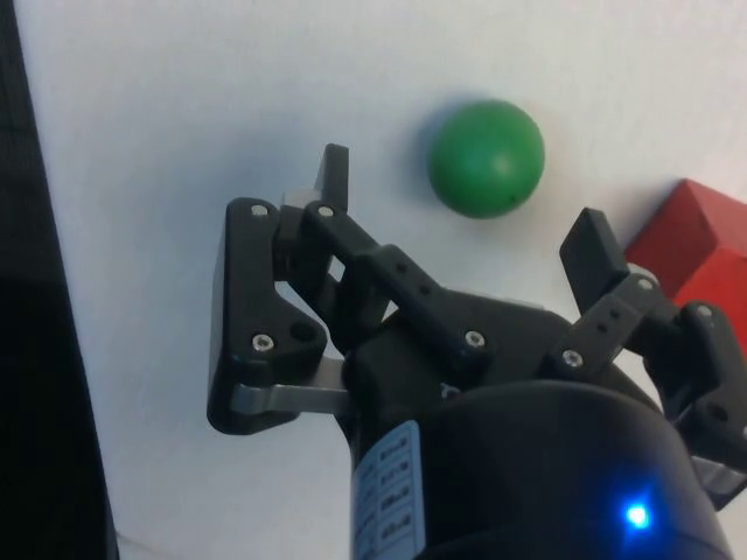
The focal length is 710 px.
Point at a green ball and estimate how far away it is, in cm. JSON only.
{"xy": [486, 158], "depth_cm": 24.9}
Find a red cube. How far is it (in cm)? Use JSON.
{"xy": [691, 244], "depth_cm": 26.9}
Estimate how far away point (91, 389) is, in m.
0.399
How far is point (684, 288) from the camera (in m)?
0.265
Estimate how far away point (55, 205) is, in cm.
32.7
